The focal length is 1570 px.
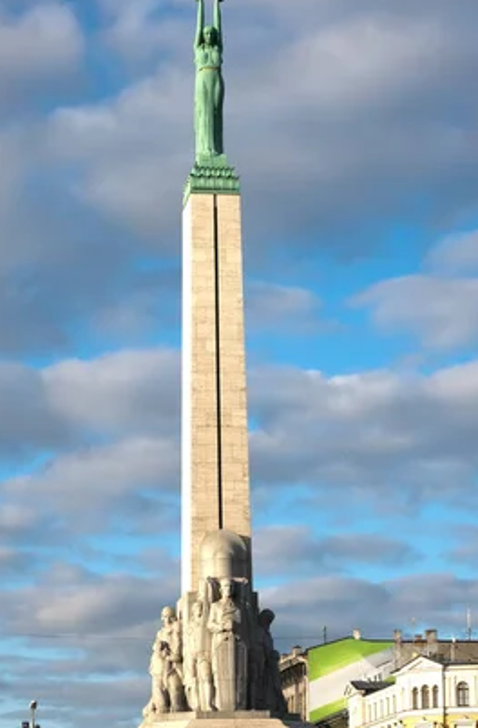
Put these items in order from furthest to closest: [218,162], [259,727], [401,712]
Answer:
1. [401,712]
2. [218,162]
3. [259,727]

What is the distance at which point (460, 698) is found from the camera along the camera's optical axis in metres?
77.4

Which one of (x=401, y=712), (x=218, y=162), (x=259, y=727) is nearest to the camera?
(x=259, y=727)

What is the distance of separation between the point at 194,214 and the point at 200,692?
510 inches

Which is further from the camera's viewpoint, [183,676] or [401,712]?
[401,712]

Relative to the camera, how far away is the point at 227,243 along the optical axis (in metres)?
42.5

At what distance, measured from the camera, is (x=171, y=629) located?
39.4m

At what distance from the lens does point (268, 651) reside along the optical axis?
38.9 metres

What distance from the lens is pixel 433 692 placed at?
78160 mm

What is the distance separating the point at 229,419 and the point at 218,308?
3029 mm

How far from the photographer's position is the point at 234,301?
138ft

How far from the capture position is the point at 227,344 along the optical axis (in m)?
41.6

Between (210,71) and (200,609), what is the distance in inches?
616

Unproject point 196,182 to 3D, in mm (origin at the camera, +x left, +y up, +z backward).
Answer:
(1170, 5000, -43237)

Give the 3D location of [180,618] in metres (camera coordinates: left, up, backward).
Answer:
(1.48, -6.40, -39.58)

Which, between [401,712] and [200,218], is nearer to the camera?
[200,218]

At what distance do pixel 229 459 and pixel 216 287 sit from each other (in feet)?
15.5

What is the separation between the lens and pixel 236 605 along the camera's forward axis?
38.3 meters

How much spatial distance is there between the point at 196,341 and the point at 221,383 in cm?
129

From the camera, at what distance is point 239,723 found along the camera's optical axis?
37.0 m

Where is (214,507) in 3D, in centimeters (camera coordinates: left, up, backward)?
(63, -371, -4056)

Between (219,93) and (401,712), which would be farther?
(401,712)

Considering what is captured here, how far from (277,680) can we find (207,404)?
7329 millimetres
